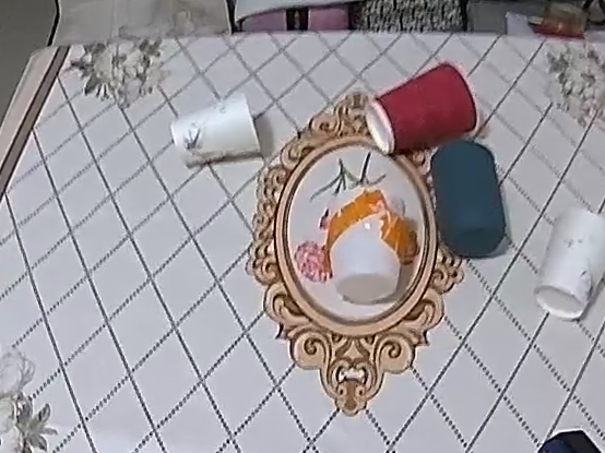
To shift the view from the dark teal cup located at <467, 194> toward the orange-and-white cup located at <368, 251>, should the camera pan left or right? left
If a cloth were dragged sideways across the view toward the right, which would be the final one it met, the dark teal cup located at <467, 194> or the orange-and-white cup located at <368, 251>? the dark teal cup
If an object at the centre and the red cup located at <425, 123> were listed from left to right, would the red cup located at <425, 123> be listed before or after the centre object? after
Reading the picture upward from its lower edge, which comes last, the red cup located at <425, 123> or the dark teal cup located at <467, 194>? the red cup
